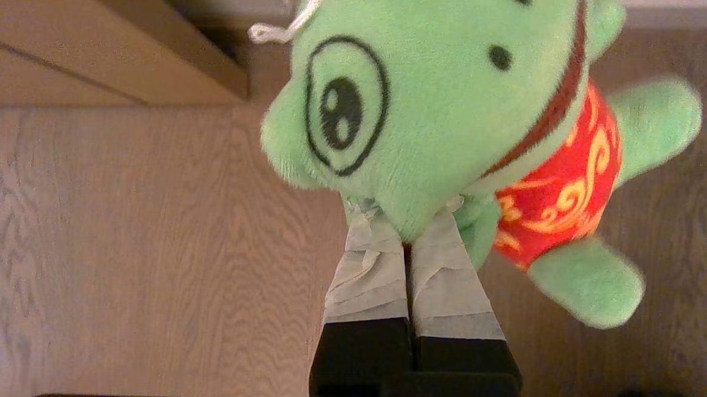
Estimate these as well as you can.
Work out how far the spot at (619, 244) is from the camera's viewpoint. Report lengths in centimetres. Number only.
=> 53.7
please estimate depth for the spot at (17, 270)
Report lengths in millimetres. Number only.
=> 629
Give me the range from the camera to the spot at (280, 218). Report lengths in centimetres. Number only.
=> 58.0
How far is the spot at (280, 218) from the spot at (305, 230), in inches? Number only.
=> 1.6
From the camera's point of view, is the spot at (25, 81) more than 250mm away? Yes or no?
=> Yes.
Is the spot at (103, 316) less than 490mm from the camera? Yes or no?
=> No.
